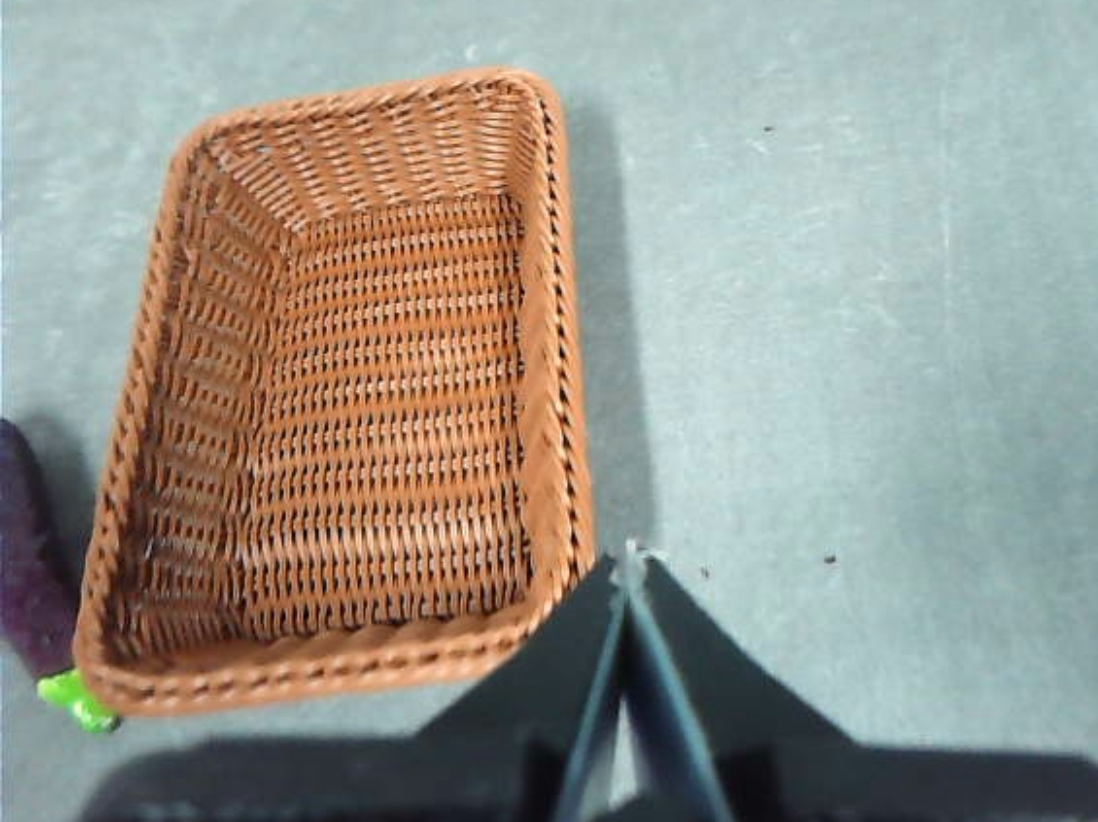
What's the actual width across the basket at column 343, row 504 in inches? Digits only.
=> 7.4
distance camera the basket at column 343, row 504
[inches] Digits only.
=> 15.4
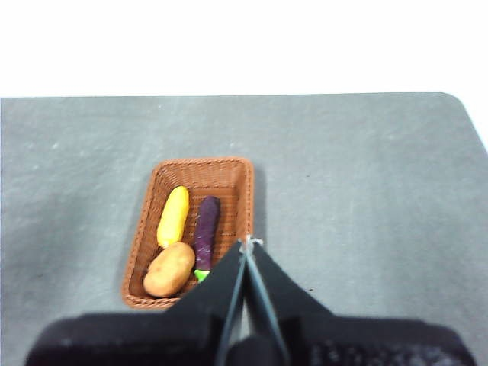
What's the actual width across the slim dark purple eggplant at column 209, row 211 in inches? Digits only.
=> 1.2
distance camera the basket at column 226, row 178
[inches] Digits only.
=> 26.5
